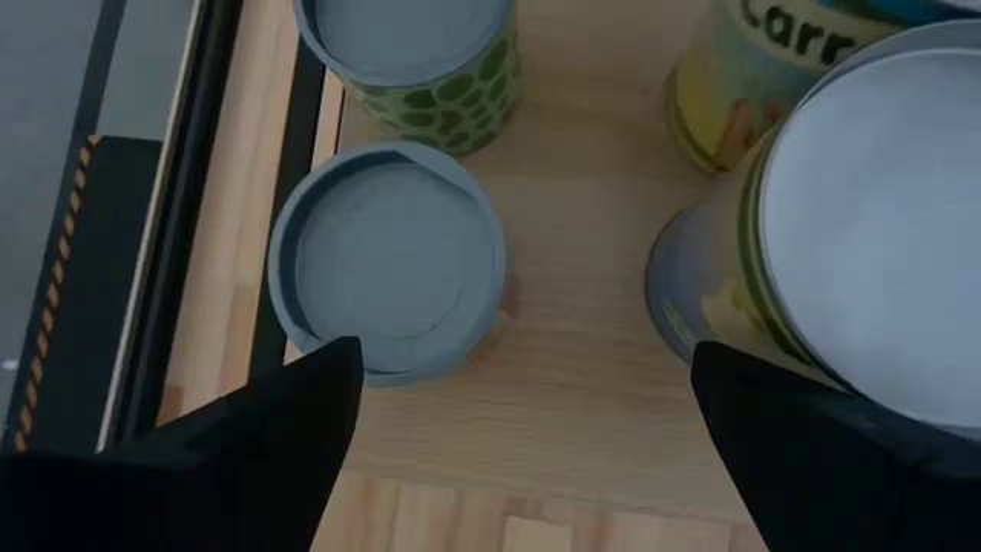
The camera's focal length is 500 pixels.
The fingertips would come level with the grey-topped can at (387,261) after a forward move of 3.3 cm.
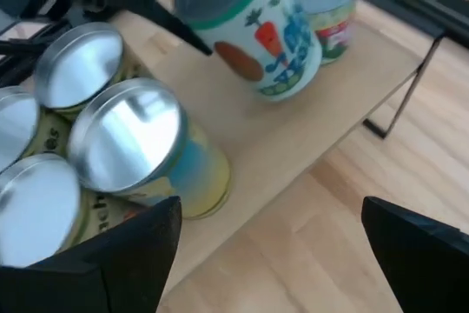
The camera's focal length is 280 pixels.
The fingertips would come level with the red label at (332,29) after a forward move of 14.3 cm.
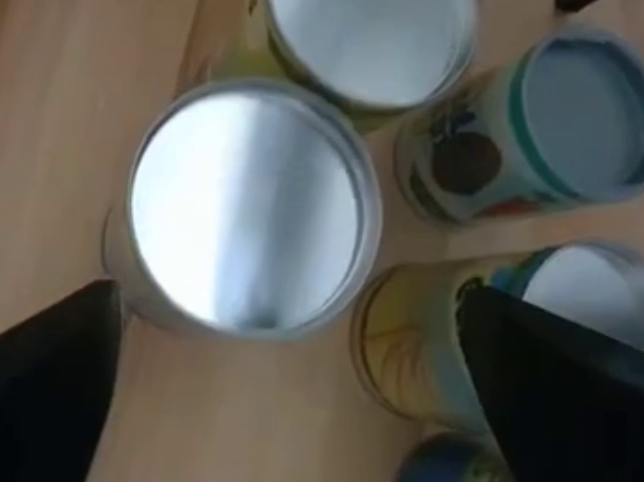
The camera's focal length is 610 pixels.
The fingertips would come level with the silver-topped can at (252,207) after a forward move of 5.0 cm.
